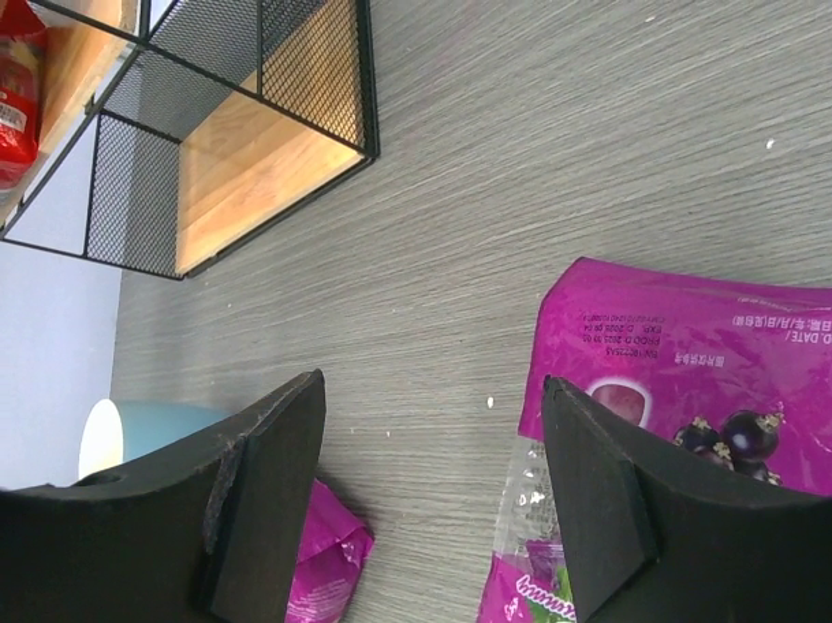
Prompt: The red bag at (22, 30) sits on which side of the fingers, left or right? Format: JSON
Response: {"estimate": "left"}

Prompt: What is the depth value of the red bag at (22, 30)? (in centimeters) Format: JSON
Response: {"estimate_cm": 34.6}

